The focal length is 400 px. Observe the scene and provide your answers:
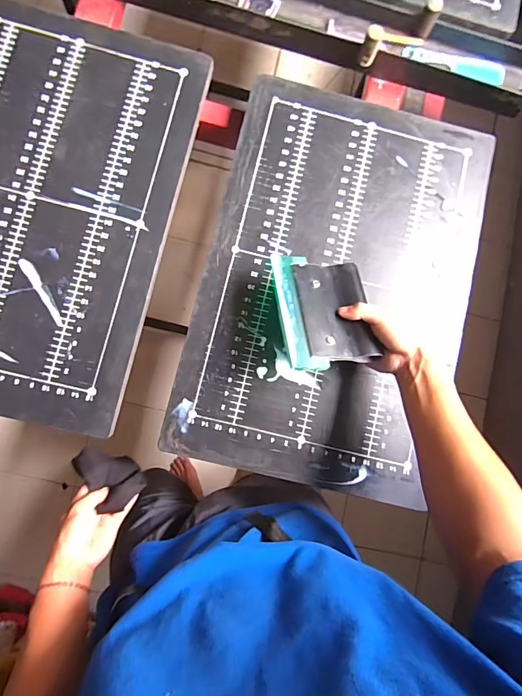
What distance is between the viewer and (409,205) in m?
0.632

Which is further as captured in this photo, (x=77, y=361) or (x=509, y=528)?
(x=77, y=361)

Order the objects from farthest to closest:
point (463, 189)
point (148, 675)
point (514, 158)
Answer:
point (514, 158) > point (463, 189) > point (148, 675)

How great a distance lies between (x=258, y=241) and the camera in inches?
23.71

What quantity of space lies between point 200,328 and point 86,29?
0.504m

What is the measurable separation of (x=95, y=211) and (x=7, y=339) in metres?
0.220

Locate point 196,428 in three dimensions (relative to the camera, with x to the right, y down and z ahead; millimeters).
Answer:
(-91, 114, 566)

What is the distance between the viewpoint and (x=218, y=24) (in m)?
0.635

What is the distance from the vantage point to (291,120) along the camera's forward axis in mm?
631

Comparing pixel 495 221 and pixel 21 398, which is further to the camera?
pixel 495 221

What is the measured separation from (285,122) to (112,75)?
271mm

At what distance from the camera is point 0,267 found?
56.3cm

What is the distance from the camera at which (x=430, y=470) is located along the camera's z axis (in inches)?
17.41

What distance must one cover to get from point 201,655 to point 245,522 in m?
0.218

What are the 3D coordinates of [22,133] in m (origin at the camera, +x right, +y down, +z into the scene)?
(-0.350, -0.315, 0.586)

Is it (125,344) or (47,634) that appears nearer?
(47,634)

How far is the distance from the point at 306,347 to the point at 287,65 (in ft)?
5.372

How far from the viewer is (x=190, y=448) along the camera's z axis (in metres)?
0.562

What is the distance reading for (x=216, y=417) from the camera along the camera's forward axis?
569 mm

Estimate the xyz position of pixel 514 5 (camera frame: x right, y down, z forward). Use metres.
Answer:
(0.435, -0.589, 0.686)

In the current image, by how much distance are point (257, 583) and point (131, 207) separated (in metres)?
0.515

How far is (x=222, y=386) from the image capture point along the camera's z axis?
0.575 meters

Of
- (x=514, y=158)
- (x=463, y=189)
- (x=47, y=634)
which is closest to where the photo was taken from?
(x=47, y=634)
